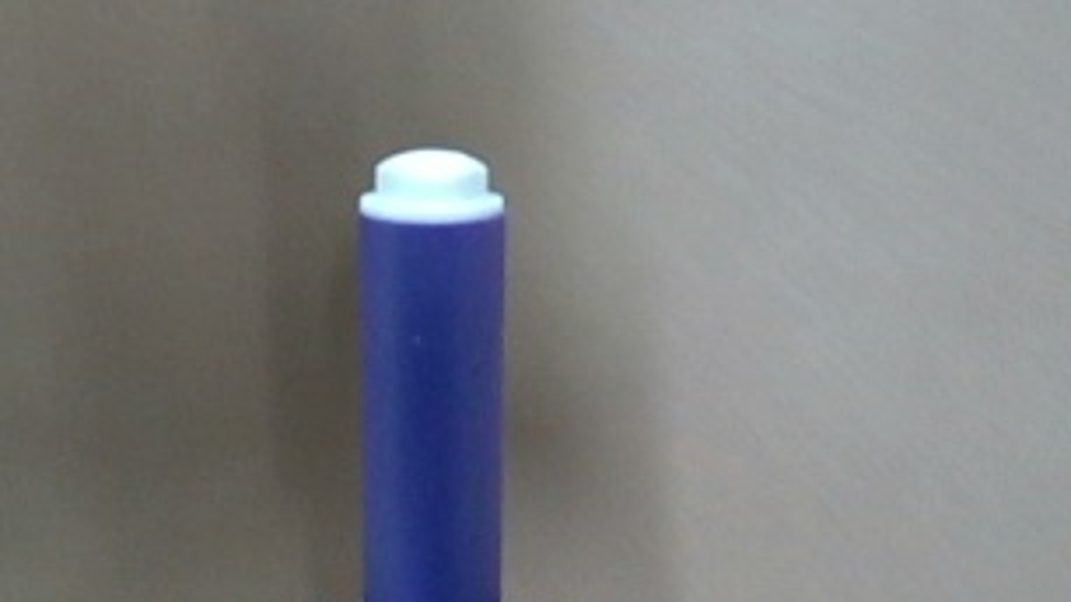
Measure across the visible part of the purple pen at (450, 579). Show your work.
Real size ≈ 1.5 cm
Edges: (365, 579), (498, 579)
Apparent size = 498 − 365 = 133 px
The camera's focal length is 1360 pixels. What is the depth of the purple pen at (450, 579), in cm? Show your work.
Depth = focal length × real size / apparent size = 1360 × 1.5 / 133 = 15.3 cm
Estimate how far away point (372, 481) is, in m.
0.147
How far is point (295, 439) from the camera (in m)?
0.221
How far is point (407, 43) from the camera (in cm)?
21.3
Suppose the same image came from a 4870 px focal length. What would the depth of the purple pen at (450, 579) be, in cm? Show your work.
Depth = focal length × real size / apparent size = 4870 × 1.5 / 133 = 54.9 cm
